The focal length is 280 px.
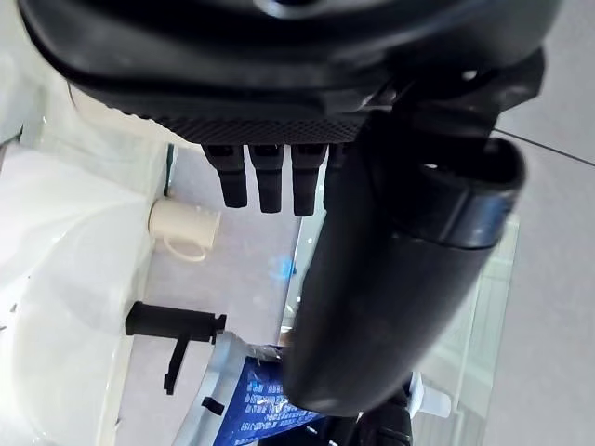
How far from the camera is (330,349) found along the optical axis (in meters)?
0.057

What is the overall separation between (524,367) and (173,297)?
89.4 centimetres

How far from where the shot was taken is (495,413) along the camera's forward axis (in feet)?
2.437

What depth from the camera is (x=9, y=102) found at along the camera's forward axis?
0.180 meters

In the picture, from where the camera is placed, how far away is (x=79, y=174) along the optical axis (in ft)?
0.895

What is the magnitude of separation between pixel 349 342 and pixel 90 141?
336mm

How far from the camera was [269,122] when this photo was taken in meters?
0.069

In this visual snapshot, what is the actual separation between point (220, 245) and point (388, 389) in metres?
0.568

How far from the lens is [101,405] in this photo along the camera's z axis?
1.484ft

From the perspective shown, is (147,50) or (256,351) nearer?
(147,50)

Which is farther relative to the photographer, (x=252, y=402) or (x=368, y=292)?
(x=252, y=402)

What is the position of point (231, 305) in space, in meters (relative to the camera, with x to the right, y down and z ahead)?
(-0.167, 0.145, 0.598)

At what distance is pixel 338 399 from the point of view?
0.063m

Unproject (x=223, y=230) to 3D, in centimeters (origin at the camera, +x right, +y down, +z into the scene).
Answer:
(-18.3, -1.2, 59.3)

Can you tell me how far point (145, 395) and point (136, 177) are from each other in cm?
44.1

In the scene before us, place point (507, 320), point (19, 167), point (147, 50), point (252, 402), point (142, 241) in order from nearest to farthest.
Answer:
point (147, 50)
point (252, 402)
point (19, 167)
point (142, 241)
point (507, 320)

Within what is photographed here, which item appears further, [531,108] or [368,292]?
[531,108]

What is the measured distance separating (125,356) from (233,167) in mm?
507

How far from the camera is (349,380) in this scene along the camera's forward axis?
0.194 ft

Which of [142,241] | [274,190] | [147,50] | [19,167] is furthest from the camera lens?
[142,241]

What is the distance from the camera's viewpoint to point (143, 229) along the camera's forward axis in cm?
47.0

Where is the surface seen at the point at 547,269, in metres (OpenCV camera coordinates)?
(0.634, 0.089, 0.762)

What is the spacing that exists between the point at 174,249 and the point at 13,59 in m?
0.398
